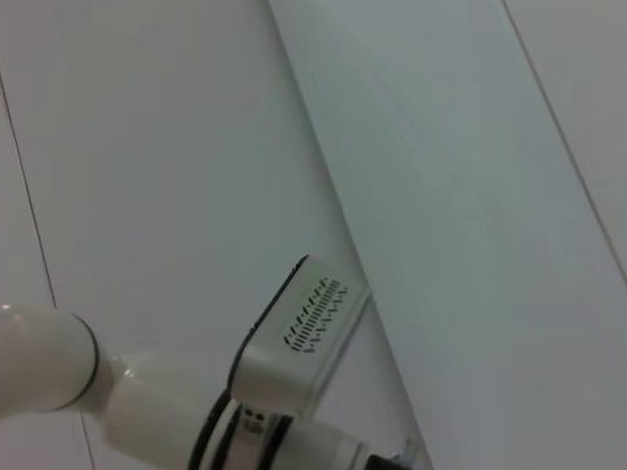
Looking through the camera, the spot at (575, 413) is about 73.9 cm away.
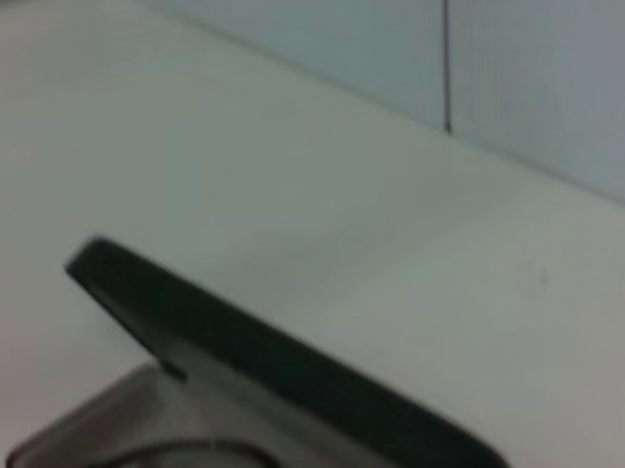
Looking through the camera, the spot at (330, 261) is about 44.0 cm away.
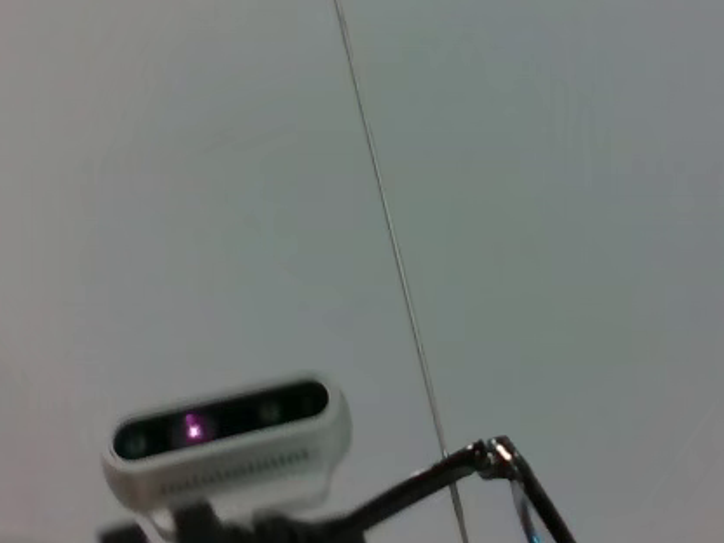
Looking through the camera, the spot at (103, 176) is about 77.8 cm away.
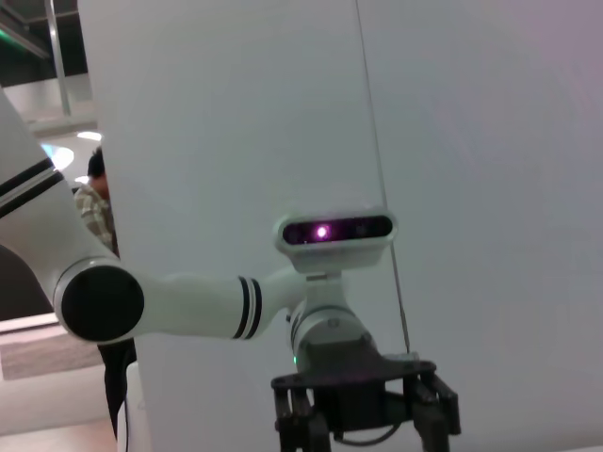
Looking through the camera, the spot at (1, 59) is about 310.1 cm away.
